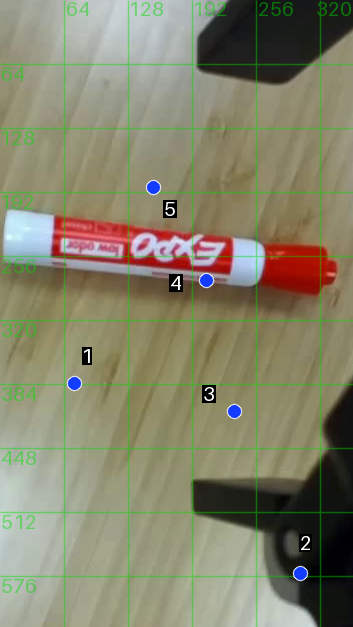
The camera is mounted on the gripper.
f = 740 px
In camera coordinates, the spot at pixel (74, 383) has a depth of 27.5 cm.
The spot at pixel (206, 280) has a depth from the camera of 27.6 cm.
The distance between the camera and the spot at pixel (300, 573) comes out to 11.0 cm.
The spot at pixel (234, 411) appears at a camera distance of 28.5 cm.
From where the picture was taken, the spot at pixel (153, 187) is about 28.7 cm away.
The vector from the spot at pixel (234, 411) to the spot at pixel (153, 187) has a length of 9.1 cm.
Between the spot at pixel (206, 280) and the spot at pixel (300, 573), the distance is 17.4 cm.
